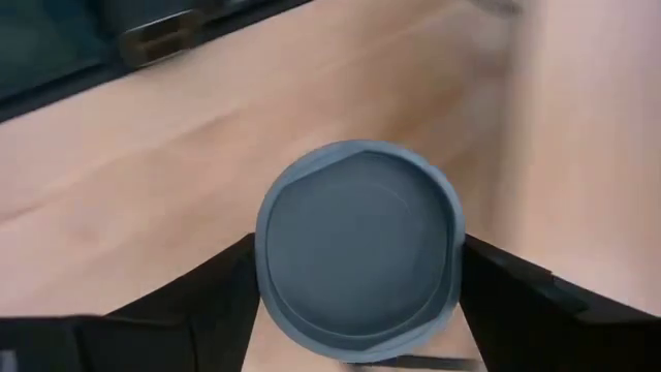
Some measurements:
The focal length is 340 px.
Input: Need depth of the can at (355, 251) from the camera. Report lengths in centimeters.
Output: It's about 10.4 centimetres away.
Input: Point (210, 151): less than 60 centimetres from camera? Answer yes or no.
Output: Yes
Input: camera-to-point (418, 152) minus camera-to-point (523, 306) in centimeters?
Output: 26.3 centimetres farther.
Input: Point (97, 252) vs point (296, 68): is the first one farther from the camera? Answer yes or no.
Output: No
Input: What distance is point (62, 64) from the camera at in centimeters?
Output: I'd estimate 22.9 centimetres.
